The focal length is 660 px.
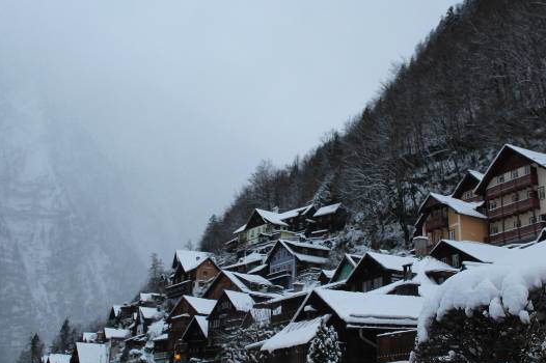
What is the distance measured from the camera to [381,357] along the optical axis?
35.0 meters

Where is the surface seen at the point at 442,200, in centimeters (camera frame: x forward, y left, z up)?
(6670, -1747, -198)

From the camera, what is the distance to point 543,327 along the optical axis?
960cm

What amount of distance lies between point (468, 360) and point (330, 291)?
93.5 ft

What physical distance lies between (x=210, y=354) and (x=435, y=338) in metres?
66.6

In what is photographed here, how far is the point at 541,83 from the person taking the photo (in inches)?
3067

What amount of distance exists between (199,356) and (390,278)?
3255 cm

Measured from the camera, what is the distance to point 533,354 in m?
9.67

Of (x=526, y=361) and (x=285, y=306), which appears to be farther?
(x=285, y=306)

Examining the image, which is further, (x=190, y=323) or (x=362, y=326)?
(x=190, y=323)

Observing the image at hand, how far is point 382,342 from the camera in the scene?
35.1 metres

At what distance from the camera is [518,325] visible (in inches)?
380

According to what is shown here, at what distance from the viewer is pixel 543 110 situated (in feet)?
244

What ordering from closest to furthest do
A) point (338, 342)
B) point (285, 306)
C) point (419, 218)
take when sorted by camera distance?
point (338, 342) → point (285, 306) → point (419, 218)

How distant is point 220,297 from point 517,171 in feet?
117

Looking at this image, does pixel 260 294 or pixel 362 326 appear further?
pixel 260 294

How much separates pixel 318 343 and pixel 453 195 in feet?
150

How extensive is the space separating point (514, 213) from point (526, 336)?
5676 centimetres

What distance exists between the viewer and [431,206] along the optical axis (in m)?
69.2

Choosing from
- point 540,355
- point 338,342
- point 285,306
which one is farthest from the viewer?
point 285,306

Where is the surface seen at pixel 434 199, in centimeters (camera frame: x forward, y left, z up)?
(6822, -1699, -191)

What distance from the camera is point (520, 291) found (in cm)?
934

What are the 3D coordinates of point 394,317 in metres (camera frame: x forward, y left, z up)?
(37.17, -6.99, -7.81)
